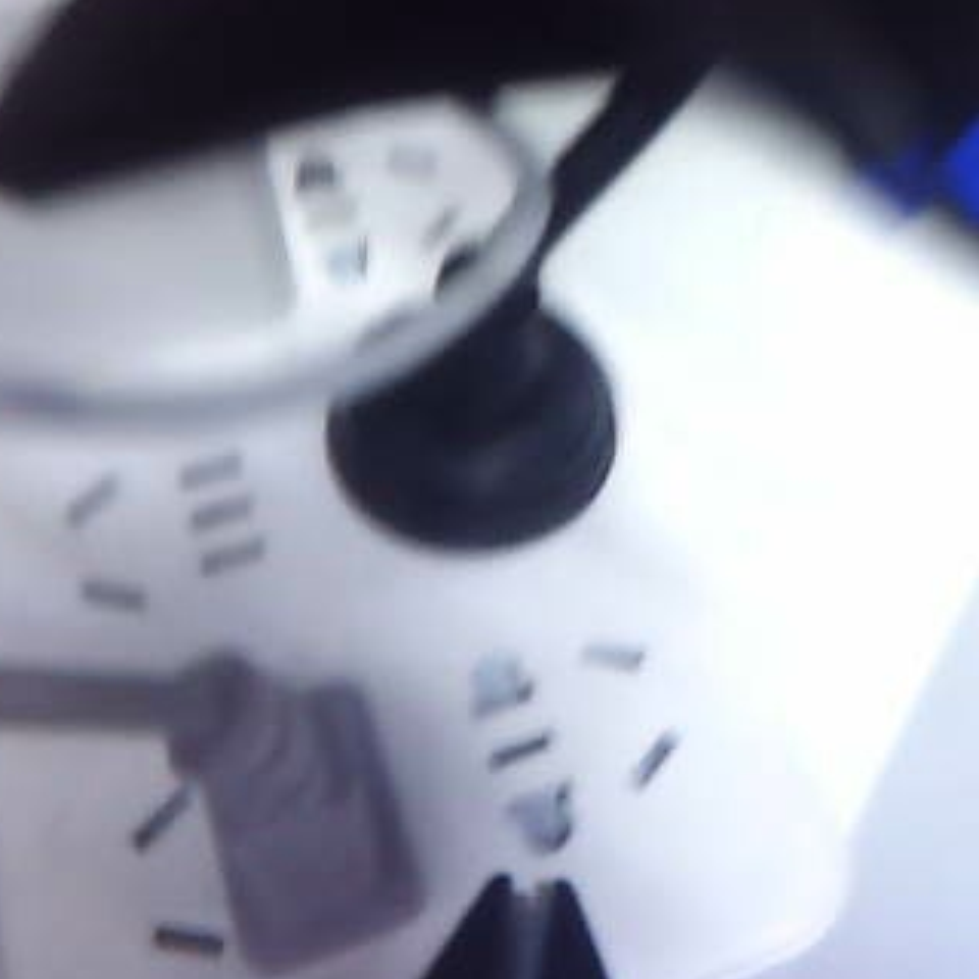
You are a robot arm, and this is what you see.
Would the gripper have to move left or right to meet the socket at [885, 518]? Reply in plain English.
That's right.

Along the gripper's forward direction, how far do the fingertips have left to the socket at [885, 518]? Reply in plain English.
11.3 cm forward.

